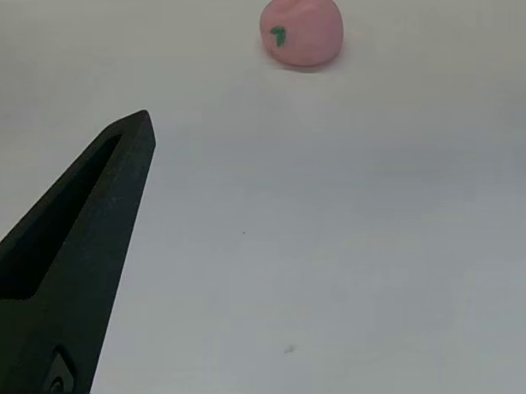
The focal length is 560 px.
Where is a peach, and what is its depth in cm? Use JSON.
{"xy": [301, 27], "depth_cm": 40.8}
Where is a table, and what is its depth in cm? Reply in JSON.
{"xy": [21, 95], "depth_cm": 39.8}
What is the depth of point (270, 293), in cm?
28.1
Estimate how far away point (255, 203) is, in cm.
32.5
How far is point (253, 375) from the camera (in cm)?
25.0
